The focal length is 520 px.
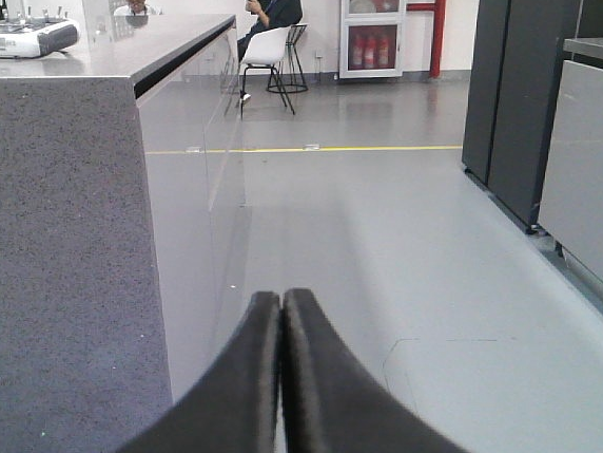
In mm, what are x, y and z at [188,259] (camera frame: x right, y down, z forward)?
(-232, 67, 1065)

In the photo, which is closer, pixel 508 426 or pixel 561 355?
pixel 508 426

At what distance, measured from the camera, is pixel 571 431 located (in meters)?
1.352

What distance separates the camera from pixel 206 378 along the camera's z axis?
82 mm

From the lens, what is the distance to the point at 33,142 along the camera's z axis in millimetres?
689

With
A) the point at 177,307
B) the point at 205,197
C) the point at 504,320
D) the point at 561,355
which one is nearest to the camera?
the point at 177,307

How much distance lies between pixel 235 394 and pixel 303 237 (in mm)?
2260

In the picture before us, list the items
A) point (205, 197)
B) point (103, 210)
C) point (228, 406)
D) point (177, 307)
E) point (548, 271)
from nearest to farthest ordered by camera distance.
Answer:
point (228, 406) < point (103, 210) < point (177, 307) < point (205, 197) < point (548, 271)

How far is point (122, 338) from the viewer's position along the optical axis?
0.832m

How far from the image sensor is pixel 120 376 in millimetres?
861

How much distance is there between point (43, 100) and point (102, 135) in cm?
8.4

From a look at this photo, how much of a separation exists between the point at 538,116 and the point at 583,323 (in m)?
0.879

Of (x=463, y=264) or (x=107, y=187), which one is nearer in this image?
(x=107, y=187)

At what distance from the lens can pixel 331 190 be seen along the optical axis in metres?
2.850

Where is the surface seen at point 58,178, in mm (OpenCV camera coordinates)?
(-338, -66, 715)

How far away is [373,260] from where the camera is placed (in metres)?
2.140

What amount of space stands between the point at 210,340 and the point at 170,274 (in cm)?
56.1

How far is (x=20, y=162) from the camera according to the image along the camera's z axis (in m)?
0.698

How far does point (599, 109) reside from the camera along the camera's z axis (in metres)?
1.744

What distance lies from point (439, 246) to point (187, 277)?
1.448 m

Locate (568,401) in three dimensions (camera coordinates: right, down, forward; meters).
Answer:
(0.701, 0.458, 1.443)

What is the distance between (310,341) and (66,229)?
2.417 ft

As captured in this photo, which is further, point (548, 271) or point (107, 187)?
point (548, 271)
